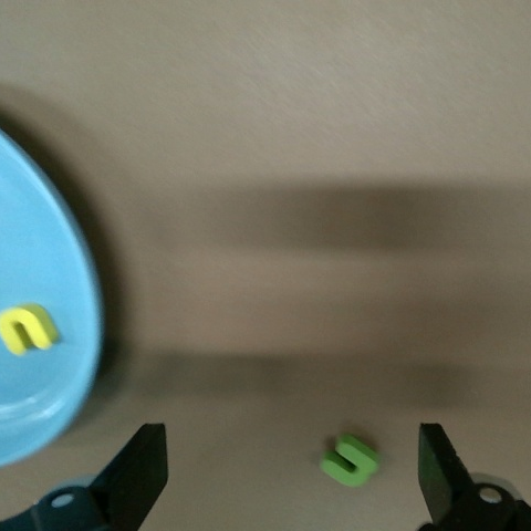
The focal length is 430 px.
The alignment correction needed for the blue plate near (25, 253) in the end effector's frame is 13.3 cm to the left and 6.6 cm up.
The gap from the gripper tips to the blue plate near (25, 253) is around 15.5 cm.
